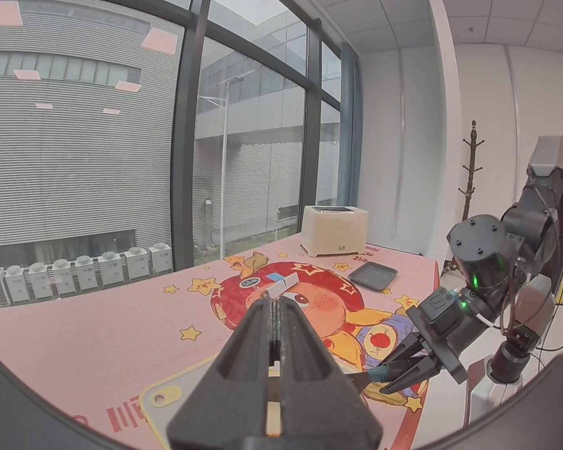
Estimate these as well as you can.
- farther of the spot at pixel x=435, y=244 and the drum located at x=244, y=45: not in frame
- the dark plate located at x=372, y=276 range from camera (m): 0.59
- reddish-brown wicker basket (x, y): reddish-brown wicker basket not found
